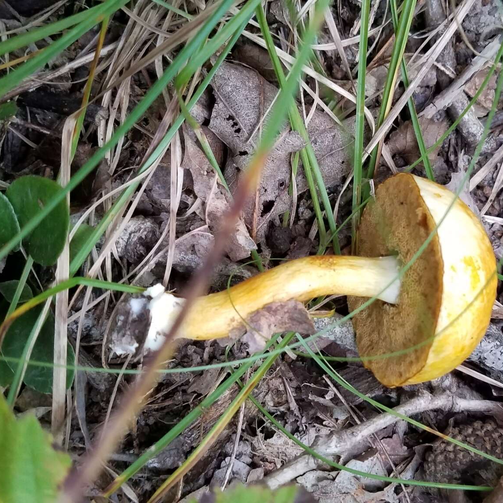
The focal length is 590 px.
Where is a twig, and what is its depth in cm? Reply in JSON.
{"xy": [373, 427], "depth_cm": 17.5}
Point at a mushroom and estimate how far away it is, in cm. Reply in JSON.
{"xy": [403, 305], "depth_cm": 14.9}
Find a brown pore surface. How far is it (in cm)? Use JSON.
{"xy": [417, 284], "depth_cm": 14.2}
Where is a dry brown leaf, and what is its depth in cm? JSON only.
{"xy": [247, 129], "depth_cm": 16.9}
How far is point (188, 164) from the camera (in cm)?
16.7
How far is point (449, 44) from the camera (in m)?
0.181
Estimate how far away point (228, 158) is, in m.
0.174
